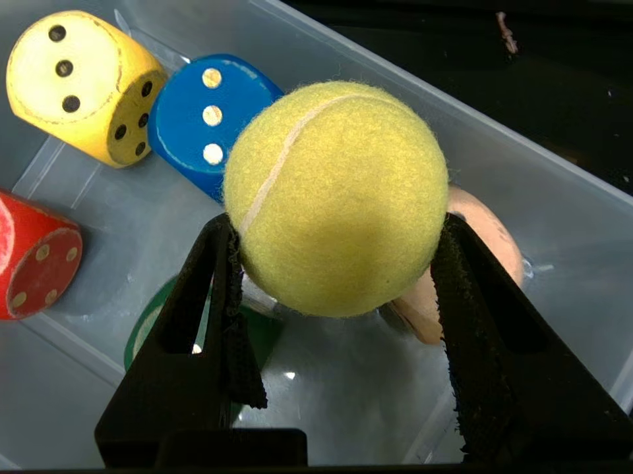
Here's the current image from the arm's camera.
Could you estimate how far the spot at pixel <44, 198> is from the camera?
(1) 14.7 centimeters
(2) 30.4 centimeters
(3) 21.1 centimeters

3

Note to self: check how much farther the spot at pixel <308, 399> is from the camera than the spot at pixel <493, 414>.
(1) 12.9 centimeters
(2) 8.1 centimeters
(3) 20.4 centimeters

1

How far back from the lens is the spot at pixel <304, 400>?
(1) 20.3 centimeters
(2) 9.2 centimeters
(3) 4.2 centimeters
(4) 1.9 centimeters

1

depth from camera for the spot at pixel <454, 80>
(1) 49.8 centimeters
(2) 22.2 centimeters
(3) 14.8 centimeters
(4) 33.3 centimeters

2

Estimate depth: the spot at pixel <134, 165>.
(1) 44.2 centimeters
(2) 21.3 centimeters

2

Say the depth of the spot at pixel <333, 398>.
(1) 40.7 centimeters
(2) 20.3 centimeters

2

